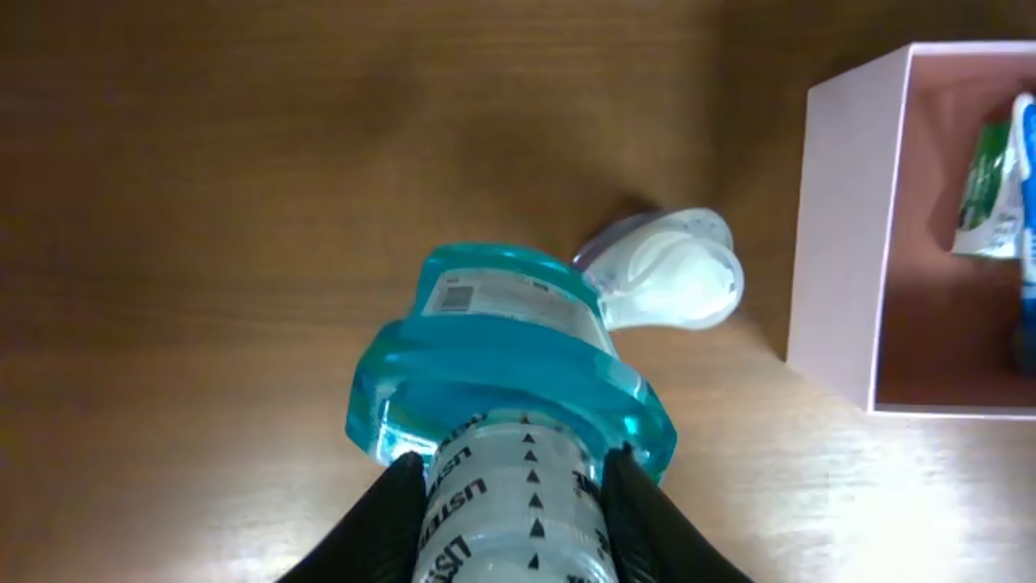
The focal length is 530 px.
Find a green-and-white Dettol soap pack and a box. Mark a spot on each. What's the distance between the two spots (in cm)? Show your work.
Green-and-white Dettol soap pack: pixel (988, 237), depth: about 33.2 cm
Box: pixel (904, 308), depth: about 36.4 cm
Offset in the image plane: about 5.5 cm
Depth offset = 36.4 - 33.2 = 3.2 cm
Distance = sqrt(offset in the image plane^2 + depth offset^2) = sqrt(5.5^2 + 3.2^2) = 6.4 cm
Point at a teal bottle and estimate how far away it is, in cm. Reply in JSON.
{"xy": [497, 347], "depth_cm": 12.6}
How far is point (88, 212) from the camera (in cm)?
37.3
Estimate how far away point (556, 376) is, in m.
0.119
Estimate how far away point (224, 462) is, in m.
0.396
